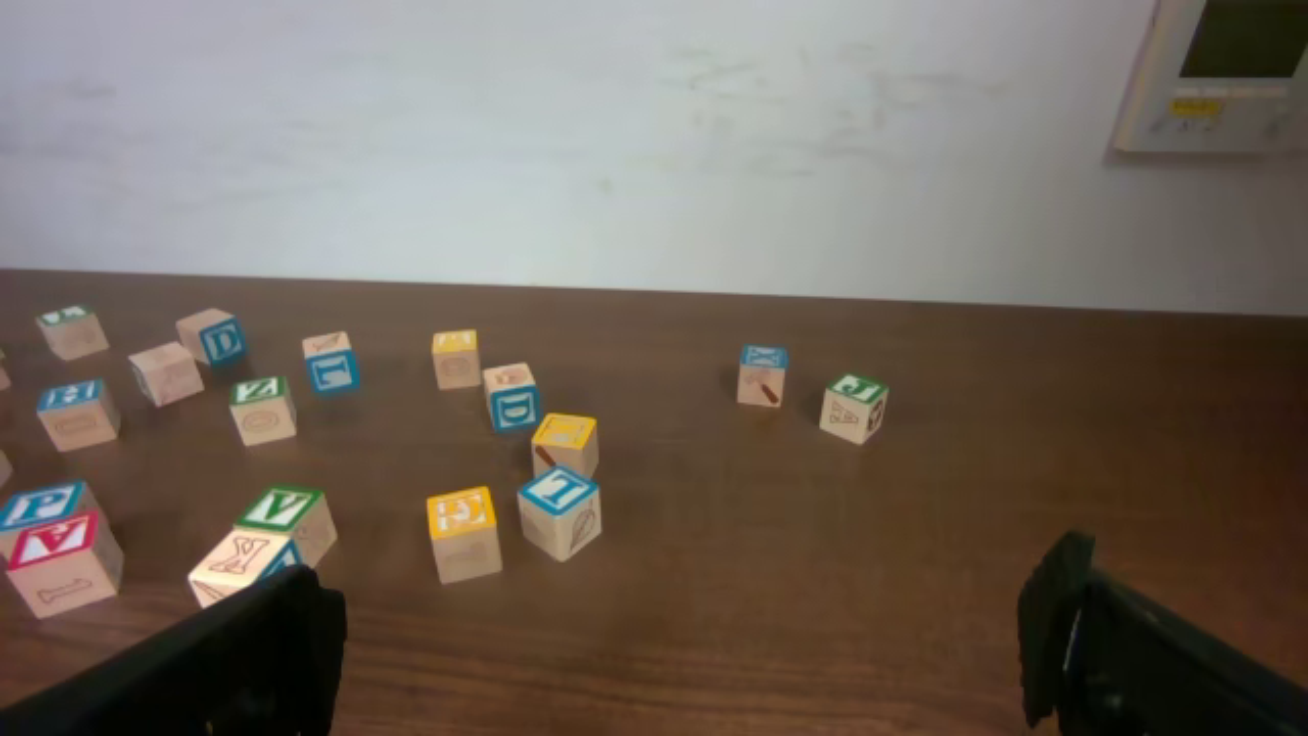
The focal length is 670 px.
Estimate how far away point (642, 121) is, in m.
0.572
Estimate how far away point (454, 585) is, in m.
0.321
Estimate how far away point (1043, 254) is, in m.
0.604
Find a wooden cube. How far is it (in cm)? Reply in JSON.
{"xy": [460, 512], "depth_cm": 32.4}
